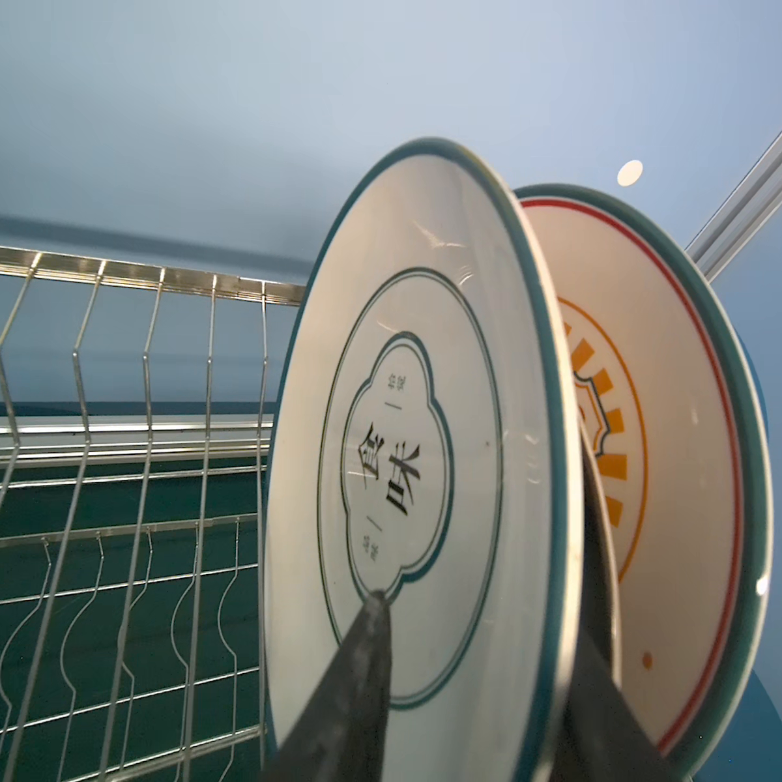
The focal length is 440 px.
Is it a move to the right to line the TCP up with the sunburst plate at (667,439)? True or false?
true
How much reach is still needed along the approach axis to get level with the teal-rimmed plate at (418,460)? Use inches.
about 2.4in
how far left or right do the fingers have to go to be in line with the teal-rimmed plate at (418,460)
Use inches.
left by 0.5in
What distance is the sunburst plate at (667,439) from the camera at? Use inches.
about 5.0in
